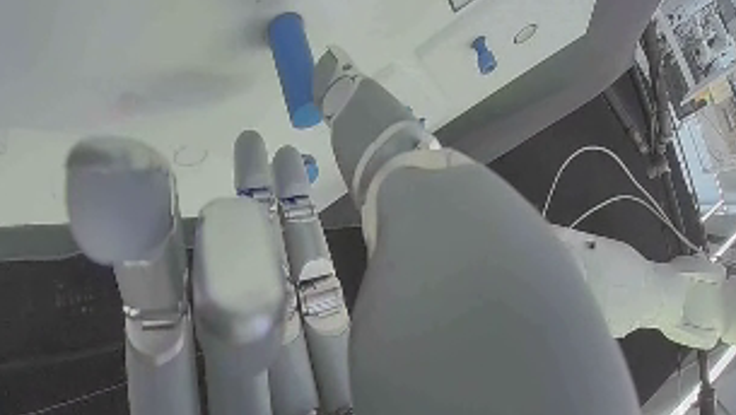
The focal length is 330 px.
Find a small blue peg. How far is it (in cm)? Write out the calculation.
Position in the image: (295, 71)
Edge pixels: (281, 16), (310, 125)
Size in pixels = √((310 - 281)² + (125 - 16)²) = 113 px
Actual size ≈ 4.3 cm
Distance from the camera = focal length · actual size / size in pixels = 330 · 4.3 / 113 = 12.6 cm
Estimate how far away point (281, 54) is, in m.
0.122
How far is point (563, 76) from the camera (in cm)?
39.5
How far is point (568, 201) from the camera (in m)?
0.689
